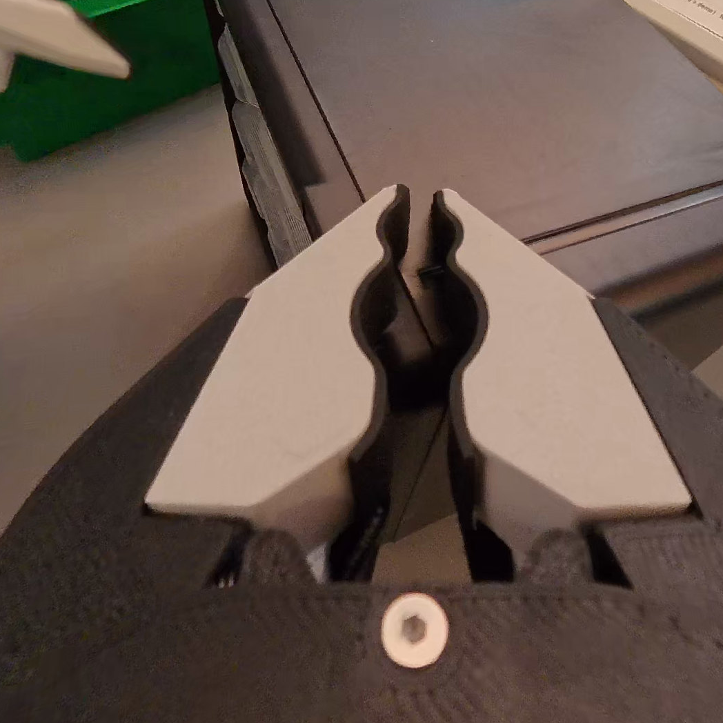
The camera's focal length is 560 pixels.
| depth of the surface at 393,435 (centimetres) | 14.6 |
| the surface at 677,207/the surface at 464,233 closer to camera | surface at 464,233 |
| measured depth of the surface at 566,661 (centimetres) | 5.2 |
